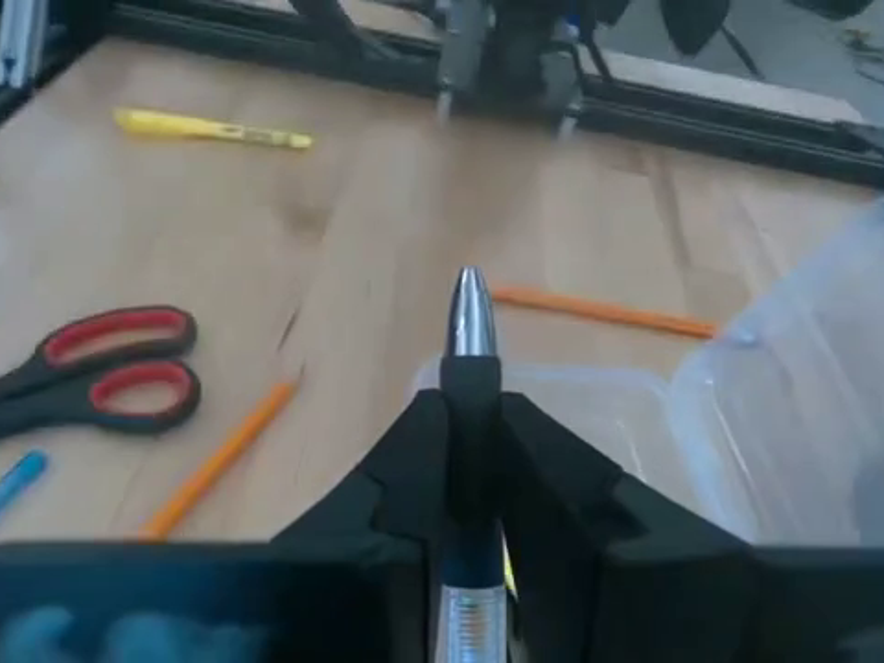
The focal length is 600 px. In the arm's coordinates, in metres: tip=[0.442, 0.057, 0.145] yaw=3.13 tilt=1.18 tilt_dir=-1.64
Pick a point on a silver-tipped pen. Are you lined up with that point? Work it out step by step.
Silver-tipped pen: at (470, 323)
Spot straight below the gripper: (476, 434)
Error right in the picture ≈ -0.003 m
Error up in the picture ≈ 0.014 m
Picture right, in the arm's axes = (cos(yaw), sin(yaw)) = (cos(3.13), sin(3.13)) = (-1.000, 0.012)
Picture up, in the arm's axes = (-sin(yaw), cos(yaw)) = (-0.012, -1.000)
Move = error right × picture right + error up × picture up = -0.003 × (-1.000, 0.012) + 0.014 × (-0.012, -1.000) = (0.003, -0.014) m
New position = tip + move = (0.442, 0.057) + (0.003, -0.014) = (0.445, 0.043) m
Distance to move = √(0.003² + (-0.014)²) = 0.014 m
Lined up (within 0.02 m)? 0.014 < 0.02, so yes
